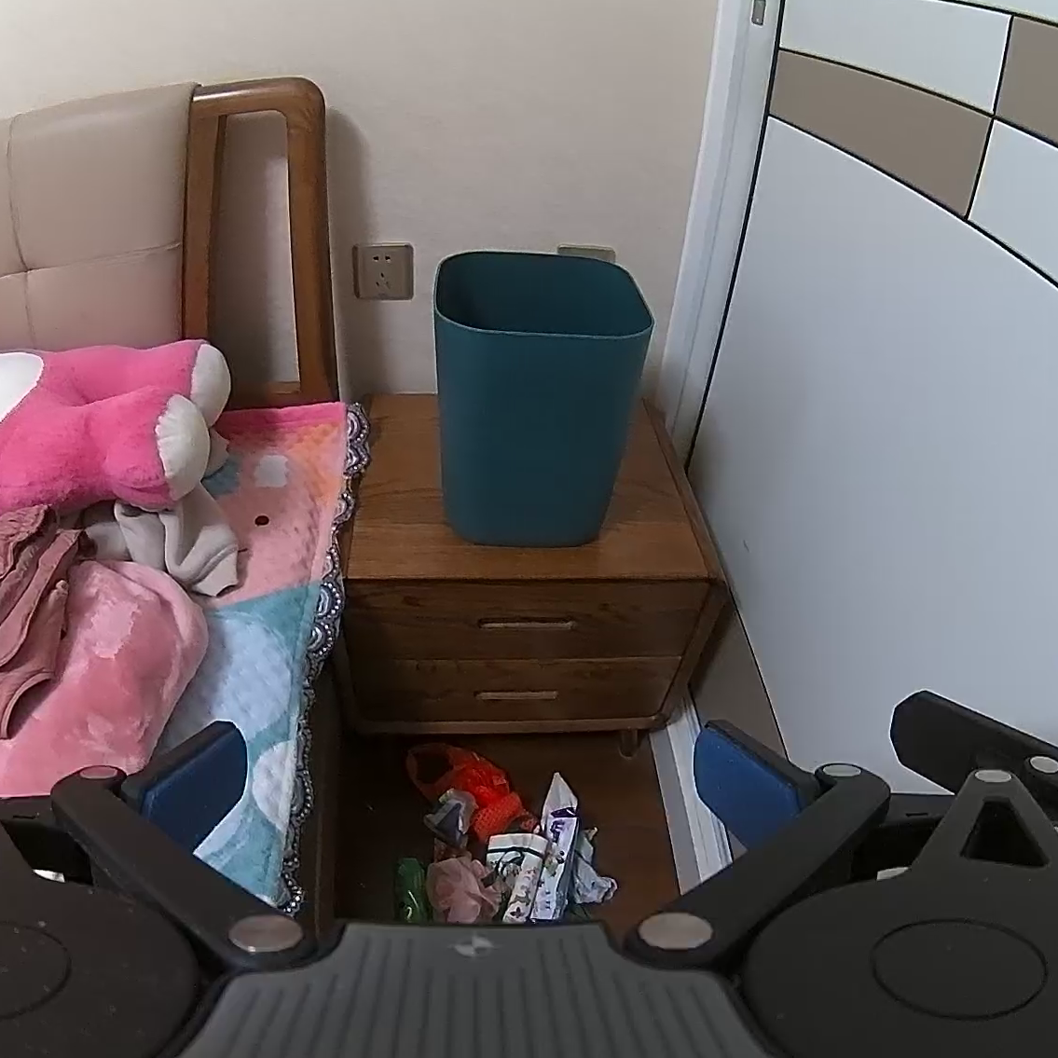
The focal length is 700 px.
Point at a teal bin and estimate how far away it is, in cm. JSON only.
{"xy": [541, 397], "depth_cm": 67.8}
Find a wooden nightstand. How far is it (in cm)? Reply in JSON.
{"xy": [527, 593], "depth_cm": 84.6}
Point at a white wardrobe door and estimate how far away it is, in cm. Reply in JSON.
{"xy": [946, 406], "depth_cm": 48.4}
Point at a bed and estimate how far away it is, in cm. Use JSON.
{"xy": [256, 593], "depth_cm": 76.1}
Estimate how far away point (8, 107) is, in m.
0.663
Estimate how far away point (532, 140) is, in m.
0.822
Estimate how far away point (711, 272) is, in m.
0.914
